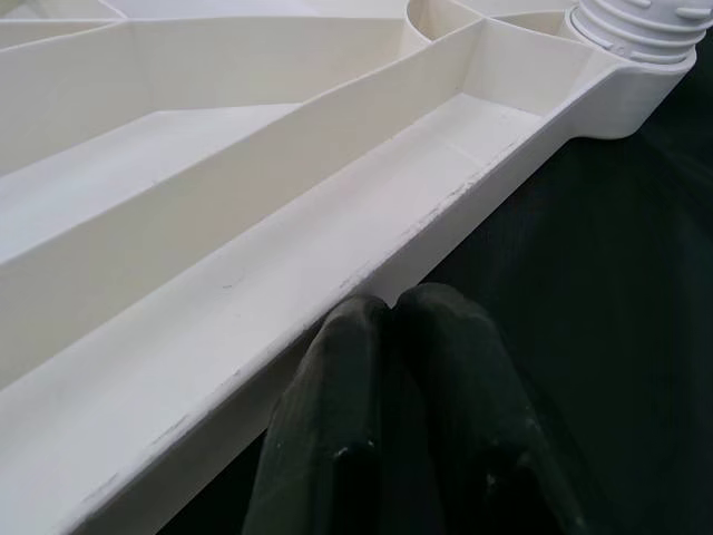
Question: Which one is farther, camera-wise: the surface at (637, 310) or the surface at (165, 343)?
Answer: The surface at (637, 310)

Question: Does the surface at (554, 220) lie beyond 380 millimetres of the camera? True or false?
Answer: False

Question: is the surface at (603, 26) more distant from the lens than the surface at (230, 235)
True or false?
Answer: True

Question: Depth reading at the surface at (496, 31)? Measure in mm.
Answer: 217 millimetres

